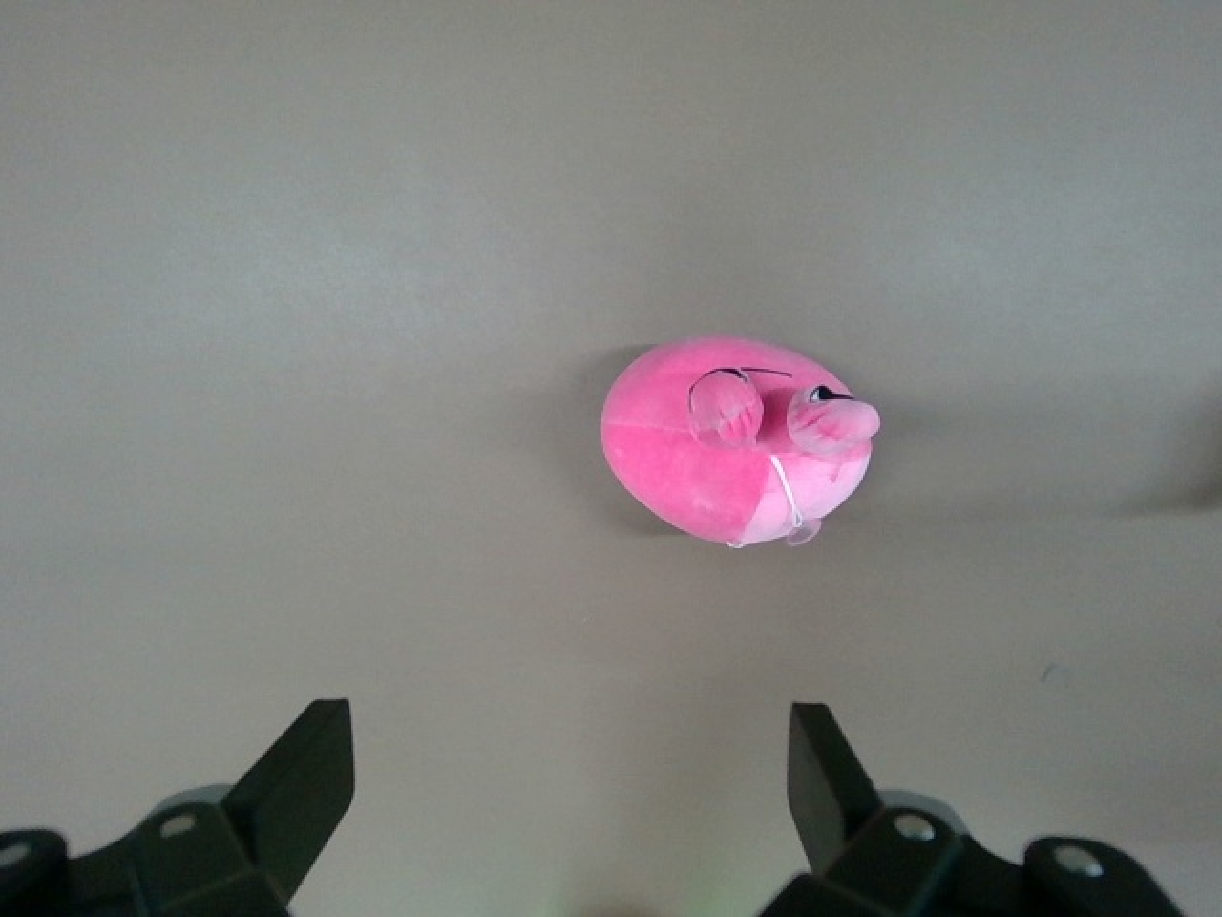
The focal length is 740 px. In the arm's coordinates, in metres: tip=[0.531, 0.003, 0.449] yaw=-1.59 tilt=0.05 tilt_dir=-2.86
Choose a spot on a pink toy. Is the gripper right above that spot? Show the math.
Pink toy: at (736, 438)
Going straight down, the gripper lands at: (596, 466)
Offset right in the picture ≈ 0.084 m
Offset up in the picture ≈ 0.041 m
Picture right, in the arm's axes = (cos(yaw), sin(yaw)) = (cos(-1.59), sin(-1.59)) = (-0.019, -1.000)
Picture up, in the arm's axes = (-sin(yaw), cos(yaw)) = (1.000, -0.019)
Move = offset right × picture right + offset up × picture up = 0.084 × (-0.019, -1.000) + 0.041 × (1.000, -0.019) = (0.039, -0.085) m
New position = tip + move = (0.531, 0.003) + (0.039, -0.085) = (0.570, -0.082) m
Length of the move = √(0.039² + (-0.085)²) = 0.094 m
Lined up (within 0.02 m)? 0.094 ≥ 0.02, so no
